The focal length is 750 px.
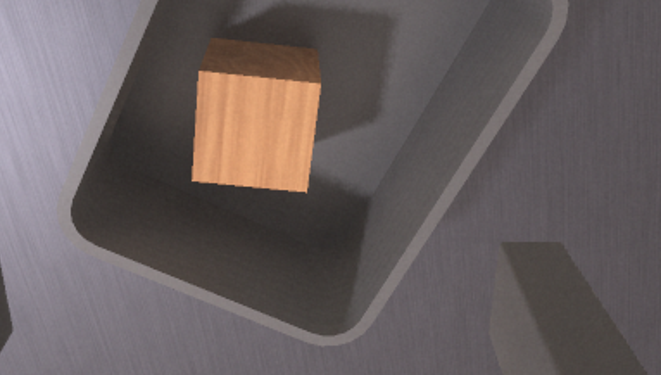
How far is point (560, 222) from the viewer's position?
256 mm

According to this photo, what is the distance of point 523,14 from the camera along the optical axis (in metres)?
0.191

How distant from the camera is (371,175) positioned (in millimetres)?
241

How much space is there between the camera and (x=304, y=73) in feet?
0.654

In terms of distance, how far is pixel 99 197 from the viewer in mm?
211

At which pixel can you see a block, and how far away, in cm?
[256,114], 19.7 cm

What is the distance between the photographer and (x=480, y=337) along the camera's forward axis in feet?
0.905

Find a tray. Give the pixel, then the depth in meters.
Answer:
(389, 71), 0.226 meters
